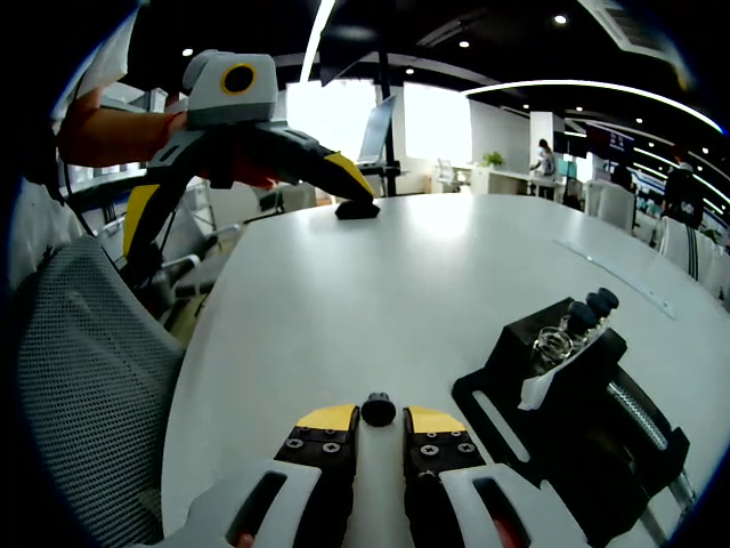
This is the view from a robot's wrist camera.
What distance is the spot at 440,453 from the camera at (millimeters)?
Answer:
66 millimeters
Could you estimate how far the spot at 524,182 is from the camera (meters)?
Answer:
3.344 meters
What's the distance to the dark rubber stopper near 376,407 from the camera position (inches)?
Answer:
4.6 inches
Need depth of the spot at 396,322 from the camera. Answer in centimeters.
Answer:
20.1 centimeters
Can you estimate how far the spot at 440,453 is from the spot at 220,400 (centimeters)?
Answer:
14.7 centimeters
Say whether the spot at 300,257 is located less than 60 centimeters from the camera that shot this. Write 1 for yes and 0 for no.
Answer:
1
